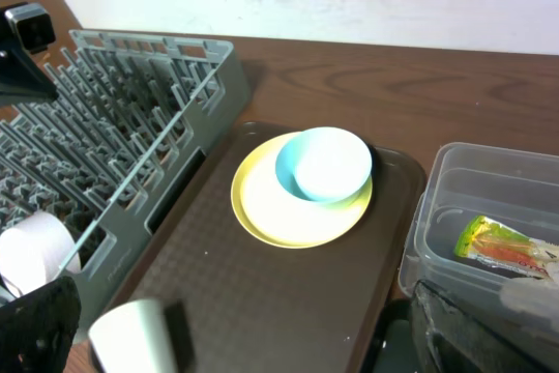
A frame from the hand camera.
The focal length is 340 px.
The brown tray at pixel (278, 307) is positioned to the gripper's right.
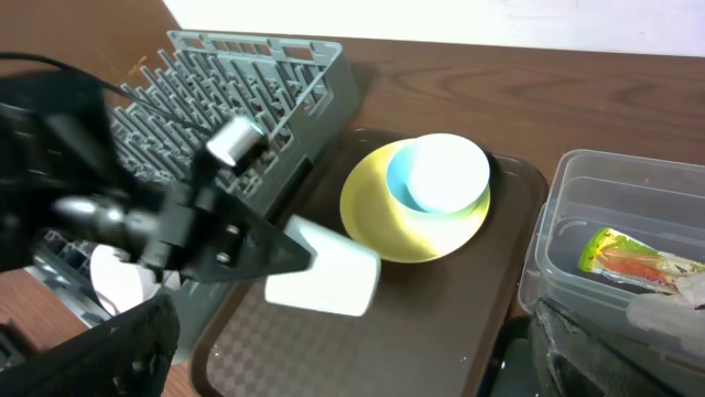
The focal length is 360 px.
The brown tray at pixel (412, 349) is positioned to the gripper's right.
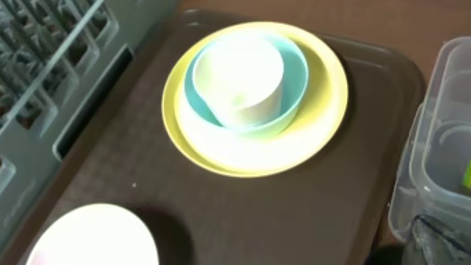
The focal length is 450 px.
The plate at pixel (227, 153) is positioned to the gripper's right.
